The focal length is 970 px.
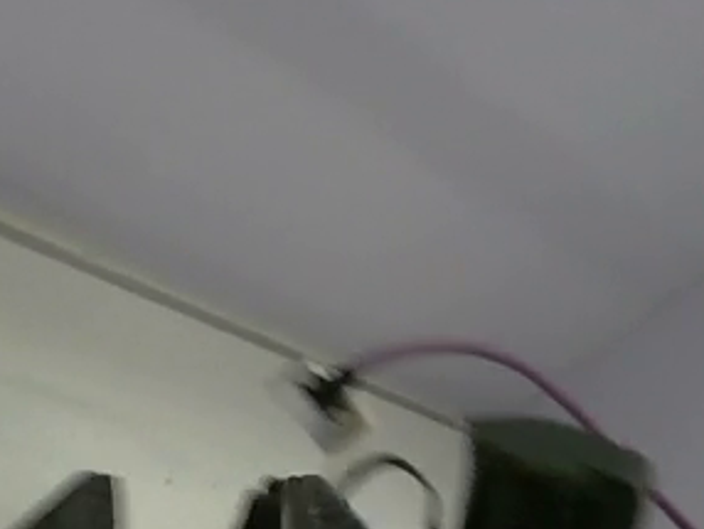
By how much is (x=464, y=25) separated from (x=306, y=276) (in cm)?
27.1

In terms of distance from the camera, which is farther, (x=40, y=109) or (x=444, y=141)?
(x=444, y=141)

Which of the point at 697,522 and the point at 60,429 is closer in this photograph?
the point at 60,429

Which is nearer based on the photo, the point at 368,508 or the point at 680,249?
the point at 368,508

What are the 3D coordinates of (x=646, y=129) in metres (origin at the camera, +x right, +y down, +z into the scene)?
(0.257, -0.116, 0.907)

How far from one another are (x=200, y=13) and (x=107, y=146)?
13.1 cm

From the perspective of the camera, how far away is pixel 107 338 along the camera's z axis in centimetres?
71.8

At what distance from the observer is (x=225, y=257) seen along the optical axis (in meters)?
0.873

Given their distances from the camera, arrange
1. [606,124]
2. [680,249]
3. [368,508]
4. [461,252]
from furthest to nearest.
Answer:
[680,249]
[461,252]
[606,124]
[368,508]

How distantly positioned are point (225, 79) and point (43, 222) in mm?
193

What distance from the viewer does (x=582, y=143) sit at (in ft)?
2.949

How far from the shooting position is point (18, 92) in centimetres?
70.7

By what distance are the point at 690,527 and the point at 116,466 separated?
1.869 ft

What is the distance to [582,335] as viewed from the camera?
42.93 inches

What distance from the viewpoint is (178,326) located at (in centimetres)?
80.2

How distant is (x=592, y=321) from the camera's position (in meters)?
1.077

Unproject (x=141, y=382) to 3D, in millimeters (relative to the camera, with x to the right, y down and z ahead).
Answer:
(-159, 89, 710)

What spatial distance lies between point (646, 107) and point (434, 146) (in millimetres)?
189

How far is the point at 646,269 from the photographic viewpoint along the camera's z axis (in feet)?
3.414

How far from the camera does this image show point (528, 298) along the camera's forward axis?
1.026 m

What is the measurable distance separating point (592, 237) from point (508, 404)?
0.816 feet

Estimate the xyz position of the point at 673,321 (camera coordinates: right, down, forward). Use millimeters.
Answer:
(336, 63, 1061)

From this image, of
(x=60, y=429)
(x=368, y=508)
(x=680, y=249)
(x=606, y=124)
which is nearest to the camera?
(x=60, y=429)
